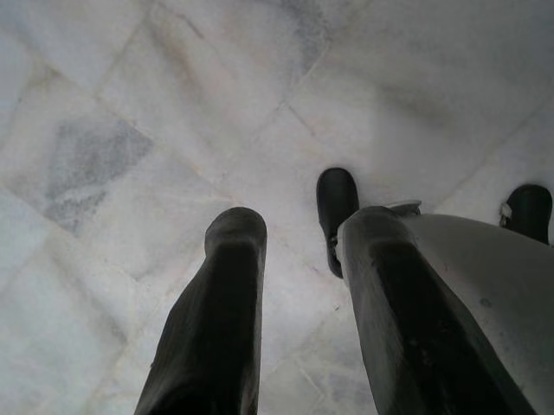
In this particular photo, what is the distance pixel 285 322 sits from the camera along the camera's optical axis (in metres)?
0.629

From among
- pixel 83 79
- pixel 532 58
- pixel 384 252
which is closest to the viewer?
pixel 384 252

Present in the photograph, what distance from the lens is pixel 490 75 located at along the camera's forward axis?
0.531 m

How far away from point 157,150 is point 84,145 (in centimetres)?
13.1

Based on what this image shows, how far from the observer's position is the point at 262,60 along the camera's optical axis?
1.837 feet

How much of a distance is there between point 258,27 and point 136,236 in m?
0.411

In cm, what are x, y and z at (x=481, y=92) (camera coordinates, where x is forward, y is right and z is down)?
(53.7, 31.0, -17.5)

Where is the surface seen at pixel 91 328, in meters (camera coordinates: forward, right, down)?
(0.667, -0.359, 0.235)

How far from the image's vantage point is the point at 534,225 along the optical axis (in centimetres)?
54.1

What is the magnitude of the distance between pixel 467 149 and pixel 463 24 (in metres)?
0.186

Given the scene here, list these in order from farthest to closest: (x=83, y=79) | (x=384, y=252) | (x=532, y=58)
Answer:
(x=83, y=79) > (x=532, y=58) > (x=384, y=252)

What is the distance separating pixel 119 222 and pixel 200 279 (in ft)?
2.036

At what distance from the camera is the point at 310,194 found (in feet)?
1.936

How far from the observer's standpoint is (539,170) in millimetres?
546

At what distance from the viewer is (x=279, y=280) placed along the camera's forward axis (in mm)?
618

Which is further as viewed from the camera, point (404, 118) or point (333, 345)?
point (333, 345)

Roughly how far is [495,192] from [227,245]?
599mm

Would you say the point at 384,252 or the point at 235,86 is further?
the point at 235,86

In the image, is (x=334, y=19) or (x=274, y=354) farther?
(x=274, y=354)

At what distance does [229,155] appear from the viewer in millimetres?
591

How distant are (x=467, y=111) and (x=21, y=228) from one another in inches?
31.35

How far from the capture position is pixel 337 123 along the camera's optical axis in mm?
567

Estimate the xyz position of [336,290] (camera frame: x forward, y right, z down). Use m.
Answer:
(0.611, 0.098, 0.146)
